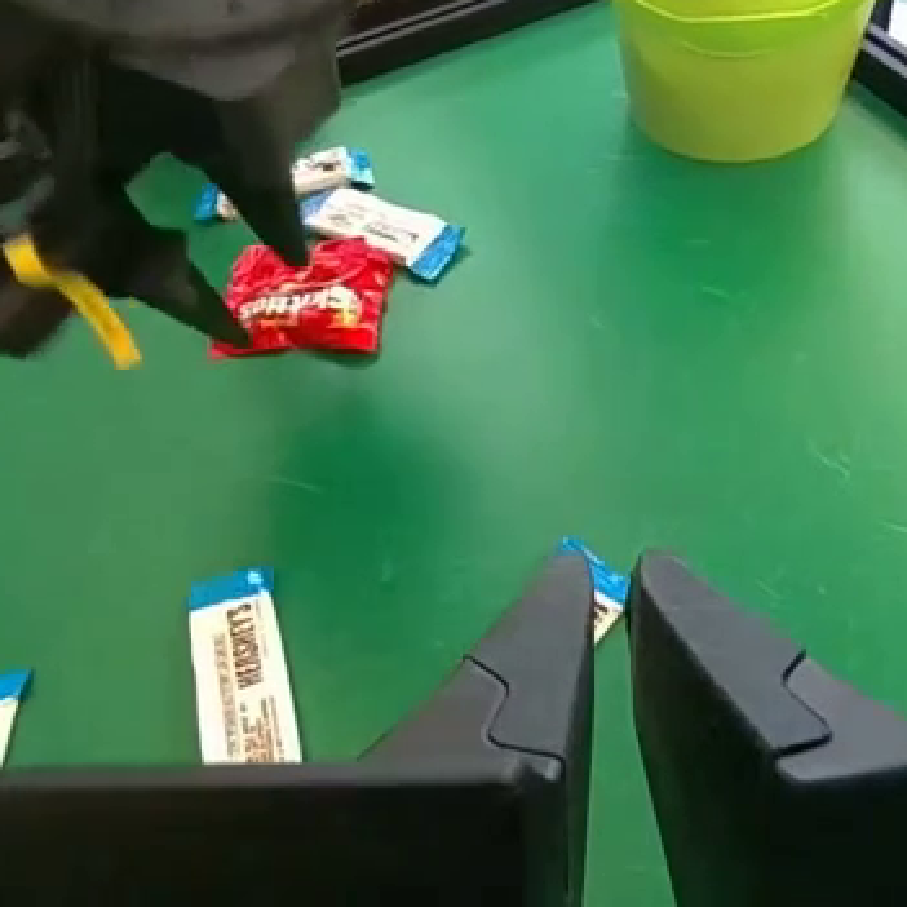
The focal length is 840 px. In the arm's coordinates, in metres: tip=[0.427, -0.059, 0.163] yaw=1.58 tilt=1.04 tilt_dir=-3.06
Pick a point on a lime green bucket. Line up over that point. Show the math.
Lime green bucket: pixel (737, 78)
Going straight down, the gripper lands at: (648, 870)
Error right in the picture ≈ 0.068 m
Error up in the picture ≈ 0.314 m
Picture right, in the arm's axes = (cos(yaw), sin(yaw)) = (cos(1.58), sin(1.58)) = (-0.009, 1.000)
Picture up, in the arm's axes = (-sin(yaw), cos(yaw)) = (-1.000, -0.009)
Move = error right × picture right + error up × picture up = 0.068 × (-0.009, 1.000) + 0.314 × (-1.000, -0.009) = (-0.315, 0.065) m
Target = tip + move = (0.427, -0.059) + (-0.315, 0.065) = (0.112, 0.006) m
Length of the move = √((-0.315)² + 0.065²) = 0.322 m
Lined up before moving (within 0.02 m)? 0.322 ≥ 0.02, so no
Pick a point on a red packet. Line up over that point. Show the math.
Red packet: pixel (306, 308)
Going straight down, the gripper lands at: (648, 870)
Error right in the picture ≈ -0.132 m
Error up in the picture ≈ 0.226 m
Picture right, in the arm's axes = (cos(yaw), sin(yaw)) = (cos(1.58), sin(1.58)) = (-0.009, 1.000)
Picture up, in the arm's axes = (-sin(yaw), cos(yaw)) = (-1.000, -0.009)
Move = error right × picture right + error up × picture up = -0.132 × (-0.009, 1.000) + 0.226 × (-1.000, -0.009) = (-0.225, -0.134) m
Target = tip + move = (0.427, -0.059) + (-0.225, -0.134) = (0.202, -0.193) m
Length of the move = √((-0.225)² + (-0.134)²) = 0.262 m
Lined up before moving (within 0.02 m)? 0.262 ≥ 0.02, so no
